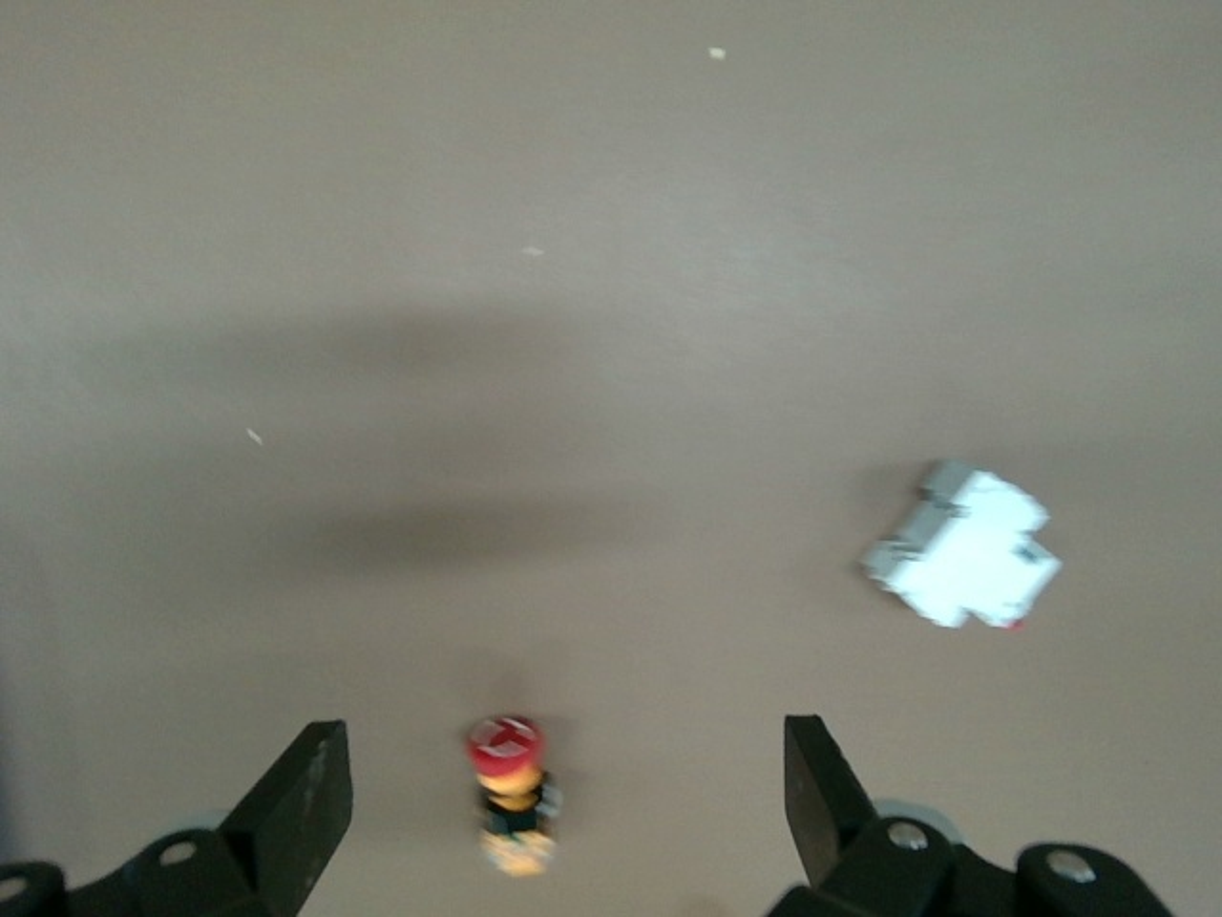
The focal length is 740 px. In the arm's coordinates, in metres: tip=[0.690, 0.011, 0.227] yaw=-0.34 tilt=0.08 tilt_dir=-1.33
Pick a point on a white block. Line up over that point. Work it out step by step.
White block: pixel (961, 547)
Spot straight below the gripper: (570, 496)
Gap right in the picture ≈ 0.196 m
Gap up in the picture ≈ -0.023 m
Picture right, in the arm's axes = (cos(yaw), sin(yaw)) = (cos(-0.34), sin(-0.34)) = (0.943, -0.333)
Picture up, in the arm's axes = (-sin(yaw), cos(yaw)) = (0.333, 0.943)
Move = gap right * picture right + gap up * picture up = 0.196 * (0.943, -0.333) + (-0.023) * (0.333, 0.943) = (0.177, -0.087) m
Goal = tip + move = (0.690, 0.011) + (0.177, -0.087) = (0.867, -0.076) m
Distance to move = sqrt(0.177^2 + (-0.087)^2) = 0.197 m
Lined up before the move (within 0.02 m)? 0.197 >= 0.02, so no
